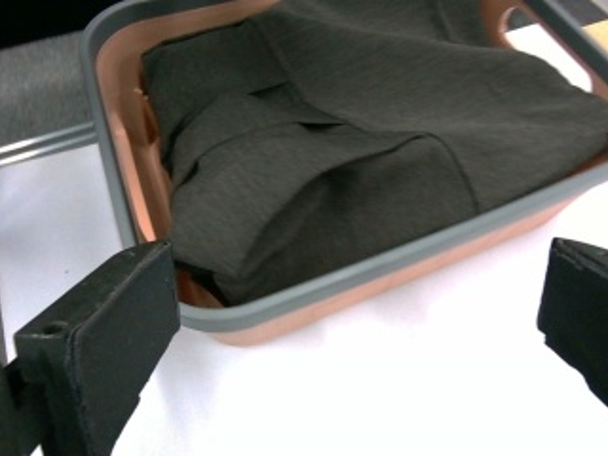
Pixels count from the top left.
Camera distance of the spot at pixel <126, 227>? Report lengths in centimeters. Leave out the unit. 16.6
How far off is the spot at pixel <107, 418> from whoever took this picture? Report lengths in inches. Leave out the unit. 2.7
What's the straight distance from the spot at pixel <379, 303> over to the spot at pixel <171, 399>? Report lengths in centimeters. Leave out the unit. 12.4
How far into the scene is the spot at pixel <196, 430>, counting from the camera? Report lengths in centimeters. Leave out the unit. 21.0
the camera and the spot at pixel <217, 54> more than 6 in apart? Yes.
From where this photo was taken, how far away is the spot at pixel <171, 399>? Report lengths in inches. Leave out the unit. 8.5
